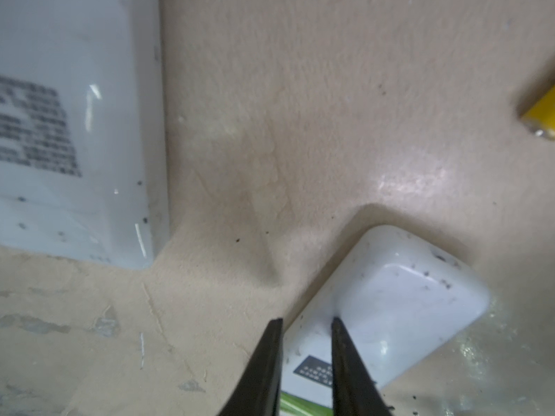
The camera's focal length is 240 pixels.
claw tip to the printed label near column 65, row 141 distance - 3.7 inches
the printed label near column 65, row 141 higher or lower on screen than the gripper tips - higher
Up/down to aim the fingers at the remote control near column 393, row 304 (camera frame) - up
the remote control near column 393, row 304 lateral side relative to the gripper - right
